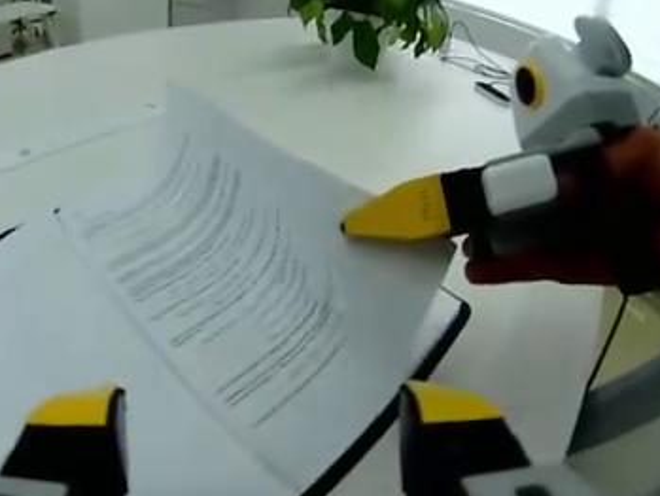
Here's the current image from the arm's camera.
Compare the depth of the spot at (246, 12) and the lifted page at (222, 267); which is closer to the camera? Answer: The lifted page at (222, 267).
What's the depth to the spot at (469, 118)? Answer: 69.1 centimetres.
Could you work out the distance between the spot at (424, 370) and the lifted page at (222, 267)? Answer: 16.1 centimetres.
